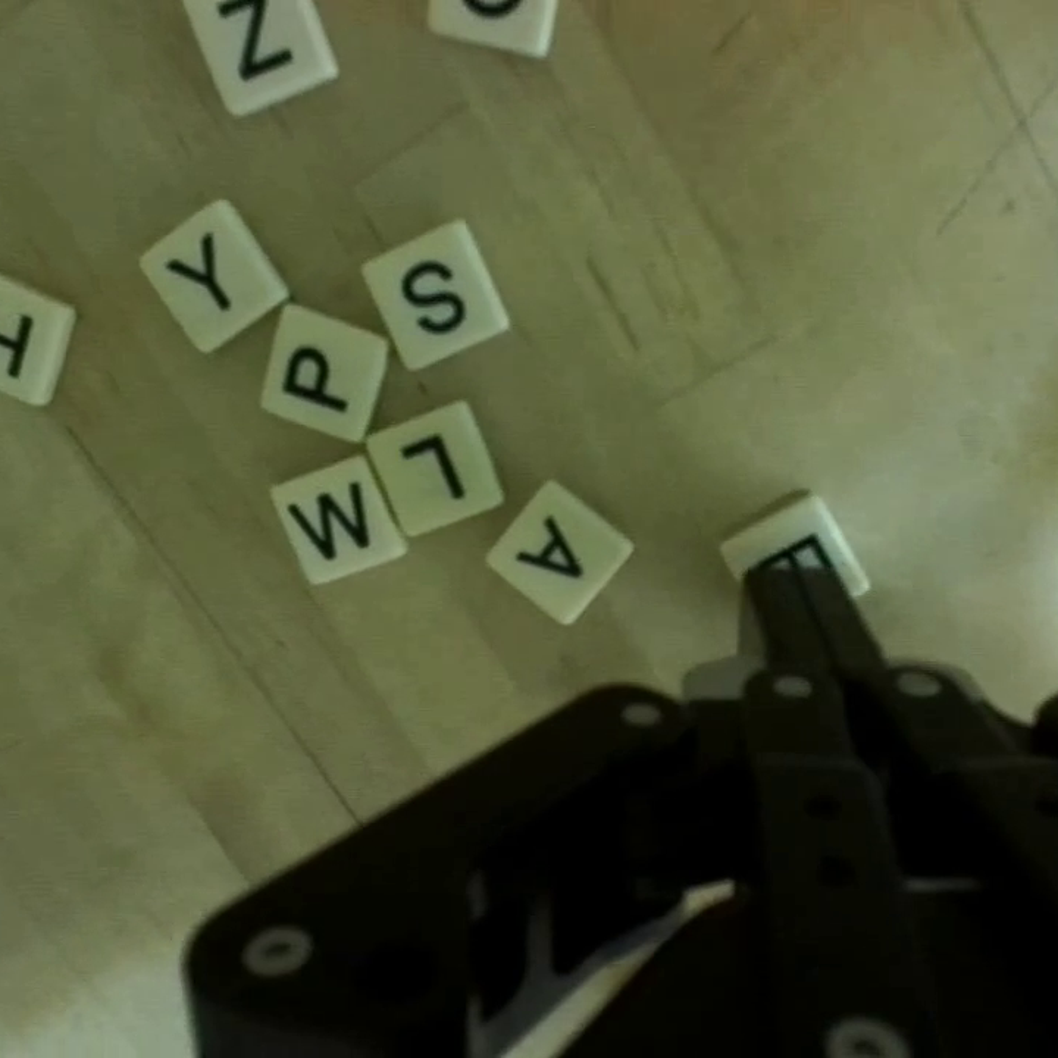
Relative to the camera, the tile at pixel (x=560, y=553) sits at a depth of 18.4 centimeters.
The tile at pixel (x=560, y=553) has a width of 1.9 centimeters.
